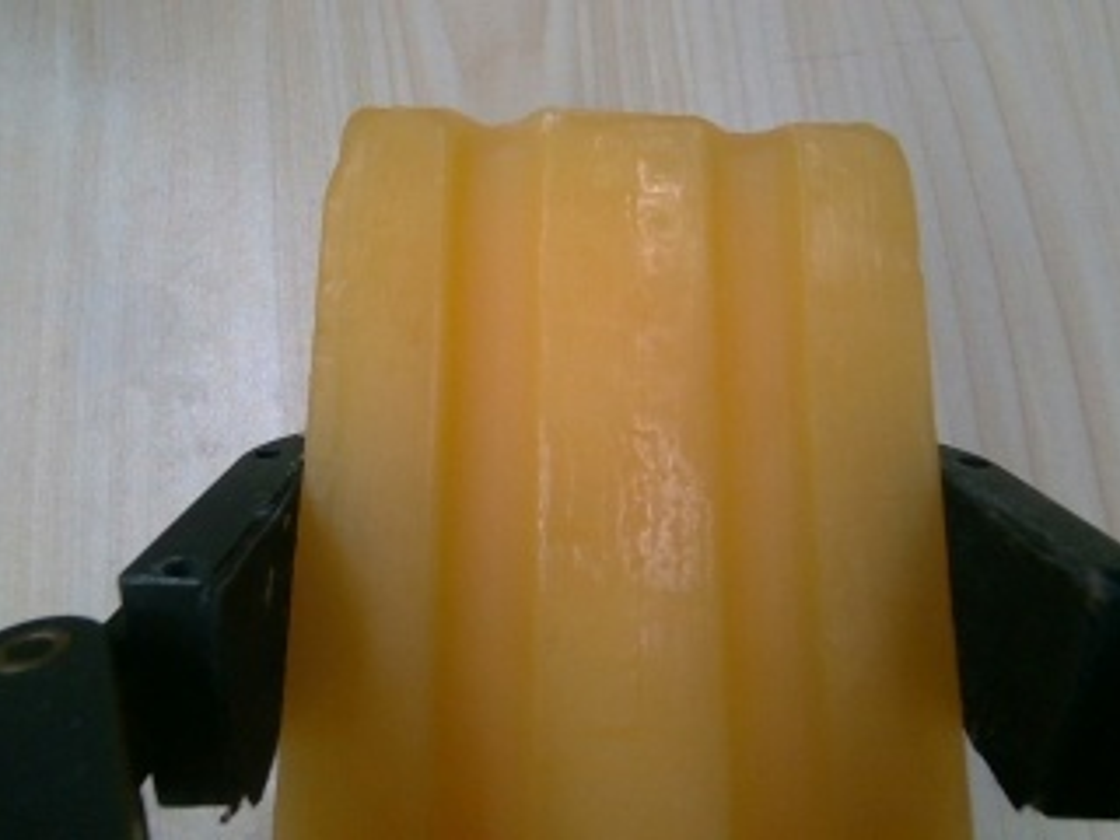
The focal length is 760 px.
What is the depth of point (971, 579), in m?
0.076
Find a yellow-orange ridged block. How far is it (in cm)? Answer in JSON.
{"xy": [621, 649], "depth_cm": 7.2}
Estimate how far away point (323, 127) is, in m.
0.188
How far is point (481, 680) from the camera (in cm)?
7.4
